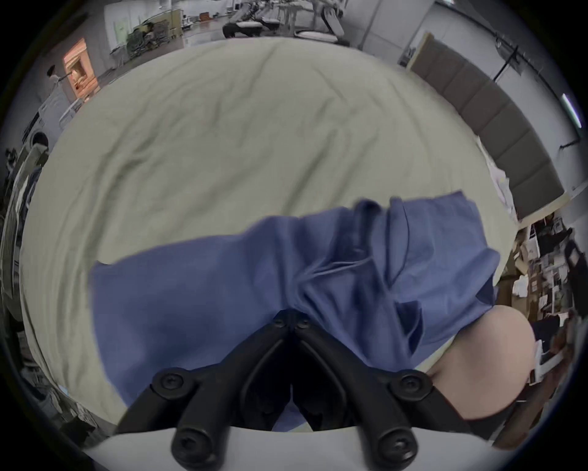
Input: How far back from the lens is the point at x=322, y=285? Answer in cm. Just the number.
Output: 14.2
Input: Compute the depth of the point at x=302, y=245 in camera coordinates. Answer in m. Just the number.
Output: 0.153
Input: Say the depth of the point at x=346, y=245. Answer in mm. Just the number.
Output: 160
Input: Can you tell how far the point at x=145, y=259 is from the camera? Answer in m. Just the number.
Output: 0.124
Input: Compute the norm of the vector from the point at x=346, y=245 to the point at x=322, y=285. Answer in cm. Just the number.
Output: 4.5
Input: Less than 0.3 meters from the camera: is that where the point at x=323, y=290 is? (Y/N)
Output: Y
